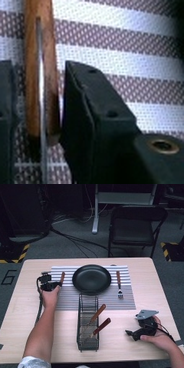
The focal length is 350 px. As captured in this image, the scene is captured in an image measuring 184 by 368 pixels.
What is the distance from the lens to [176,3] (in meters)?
0.186

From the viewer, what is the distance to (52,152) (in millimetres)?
101

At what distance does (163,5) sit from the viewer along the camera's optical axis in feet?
0.591

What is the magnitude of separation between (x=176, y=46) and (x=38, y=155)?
0.097 m

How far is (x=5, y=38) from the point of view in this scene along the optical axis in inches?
4.86

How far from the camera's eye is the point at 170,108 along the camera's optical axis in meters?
0.155

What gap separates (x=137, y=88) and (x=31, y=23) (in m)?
0.060

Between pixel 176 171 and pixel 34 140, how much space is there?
0.133 feet

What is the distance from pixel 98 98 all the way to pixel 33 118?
2.1 cm

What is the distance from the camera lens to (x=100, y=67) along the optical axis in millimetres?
143

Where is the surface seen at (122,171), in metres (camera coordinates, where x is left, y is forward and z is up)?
(-0.006, 0.079, -0.017)

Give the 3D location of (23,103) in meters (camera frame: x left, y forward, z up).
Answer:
(0.020, 0.102, -0.003)

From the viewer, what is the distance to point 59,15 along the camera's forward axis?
142 mm

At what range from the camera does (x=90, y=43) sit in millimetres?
145

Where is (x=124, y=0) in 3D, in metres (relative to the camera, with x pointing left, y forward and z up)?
(-0.014, 0.166, 0.042)

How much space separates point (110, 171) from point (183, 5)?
0.429 feet

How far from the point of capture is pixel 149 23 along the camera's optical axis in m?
0.169
